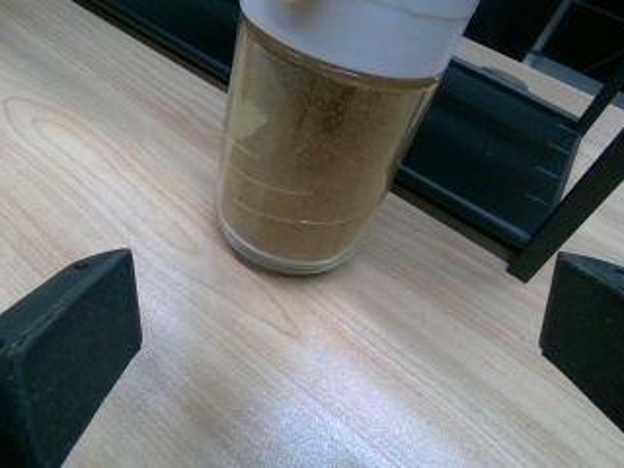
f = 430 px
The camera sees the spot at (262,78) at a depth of 8 centimetres.
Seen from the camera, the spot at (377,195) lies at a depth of 10 centimetres.
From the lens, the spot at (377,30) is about 7 centimetres away.
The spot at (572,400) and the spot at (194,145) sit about 14 centimetres from each other.
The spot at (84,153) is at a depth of 13 centimetres.
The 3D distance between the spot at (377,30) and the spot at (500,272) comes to 10 centimetres.
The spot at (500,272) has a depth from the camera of 14 centimetres.
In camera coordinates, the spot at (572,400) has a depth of 11 centimetres.
